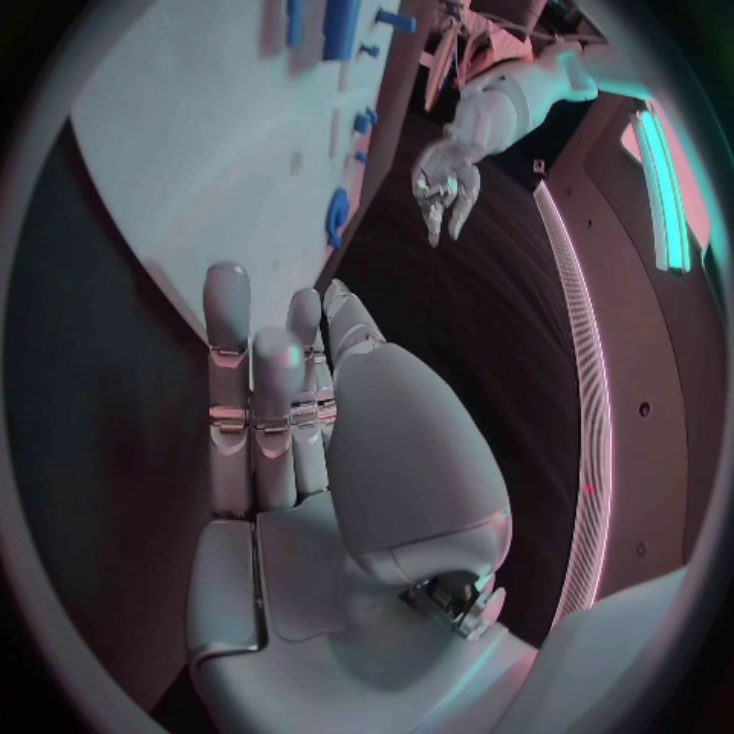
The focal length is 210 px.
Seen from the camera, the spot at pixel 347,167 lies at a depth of 0.265 meters.
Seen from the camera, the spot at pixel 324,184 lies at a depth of 0.220 meters.
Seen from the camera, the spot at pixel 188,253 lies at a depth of 0.085 meters.
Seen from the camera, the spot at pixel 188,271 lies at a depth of 0.090 meters.
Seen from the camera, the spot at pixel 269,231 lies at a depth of 0.155 meters.
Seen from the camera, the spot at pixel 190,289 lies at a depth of 0.096 meters.
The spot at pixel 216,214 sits 0.093 meters from the camera.
